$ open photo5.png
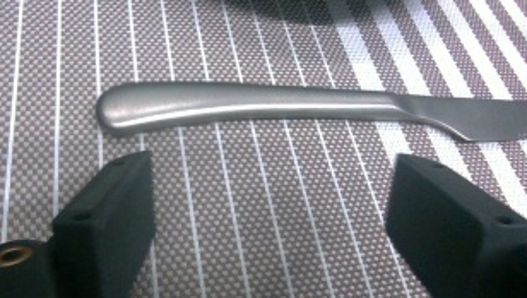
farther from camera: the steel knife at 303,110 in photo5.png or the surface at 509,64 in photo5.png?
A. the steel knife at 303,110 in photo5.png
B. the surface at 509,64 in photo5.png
B
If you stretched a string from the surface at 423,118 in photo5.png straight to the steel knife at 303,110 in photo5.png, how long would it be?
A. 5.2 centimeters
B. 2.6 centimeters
A
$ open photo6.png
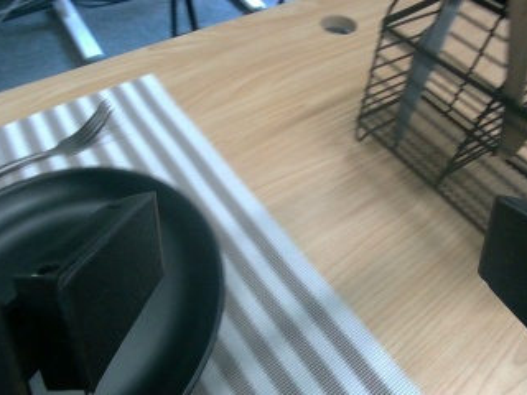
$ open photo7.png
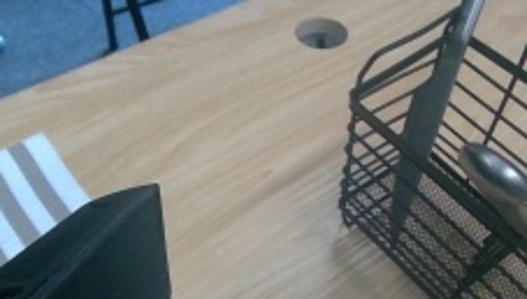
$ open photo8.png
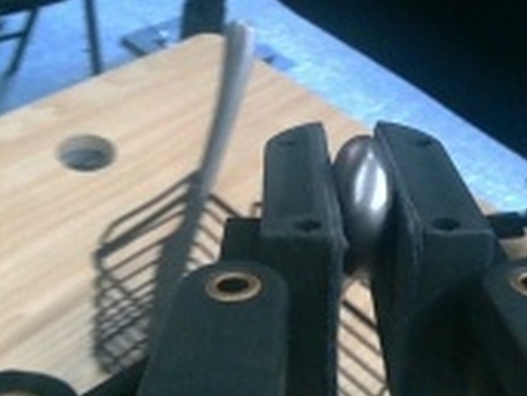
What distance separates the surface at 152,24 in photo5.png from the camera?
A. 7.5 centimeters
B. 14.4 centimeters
B
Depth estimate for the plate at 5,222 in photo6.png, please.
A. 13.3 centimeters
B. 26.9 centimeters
B
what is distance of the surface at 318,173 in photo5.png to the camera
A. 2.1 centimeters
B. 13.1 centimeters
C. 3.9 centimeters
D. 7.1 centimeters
B
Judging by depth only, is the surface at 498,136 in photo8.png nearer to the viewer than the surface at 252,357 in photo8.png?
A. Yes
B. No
B
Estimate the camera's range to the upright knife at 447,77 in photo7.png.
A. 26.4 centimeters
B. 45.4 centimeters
A
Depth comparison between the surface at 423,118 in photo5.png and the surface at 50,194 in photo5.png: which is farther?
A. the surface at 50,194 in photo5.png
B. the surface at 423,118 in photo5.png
B
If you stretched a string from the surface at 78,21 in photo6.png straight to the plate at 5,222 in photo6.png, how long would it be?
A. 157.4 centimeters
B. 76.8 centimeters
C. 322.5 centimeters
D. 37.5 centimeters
A
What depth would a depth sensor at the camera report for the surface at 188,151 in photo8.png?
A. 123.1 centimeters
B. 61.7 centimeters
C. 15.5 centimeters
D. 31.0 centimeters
B
